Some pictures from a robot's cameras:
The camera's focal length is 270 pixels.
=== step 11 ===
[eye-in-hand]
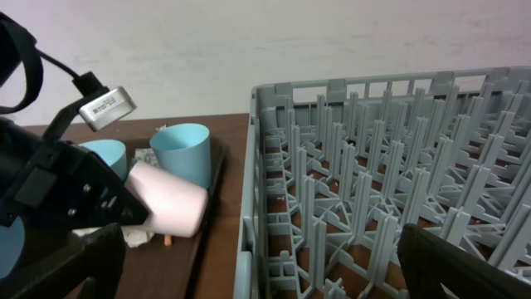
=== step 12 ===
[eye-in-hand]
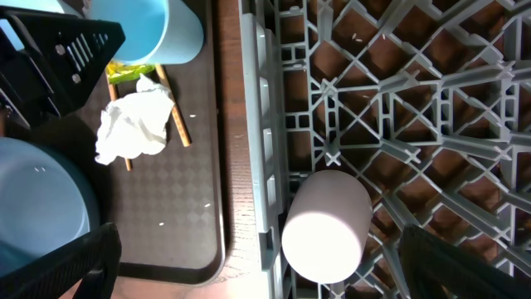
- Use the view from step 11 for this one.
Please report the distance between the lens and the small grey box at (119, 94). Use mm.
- 238 millimetres
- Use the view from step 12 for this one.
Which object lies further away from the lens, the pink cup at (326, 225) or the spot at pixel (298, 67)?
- the spot at pixel (298, 67)
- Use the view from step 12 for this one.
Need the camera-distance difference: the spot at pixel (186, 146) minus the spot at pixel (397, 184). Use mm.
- 51 millimetres
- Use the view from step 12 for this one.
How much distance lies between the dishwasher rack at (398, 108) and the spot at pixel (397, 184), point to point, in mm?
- 73 millimetres
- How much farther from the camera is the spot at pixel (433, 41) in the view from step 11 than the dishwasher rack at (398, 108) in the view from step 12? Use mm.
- 285 millimetres
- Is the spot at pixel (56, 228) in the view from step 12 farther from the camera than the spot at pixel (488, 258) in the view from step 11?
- yes
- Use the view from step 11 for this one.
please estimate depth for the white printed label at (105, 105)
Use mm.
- 232 millimetres
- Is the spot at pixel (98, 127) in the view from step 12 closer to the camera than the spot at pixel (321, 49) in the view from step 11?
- yes
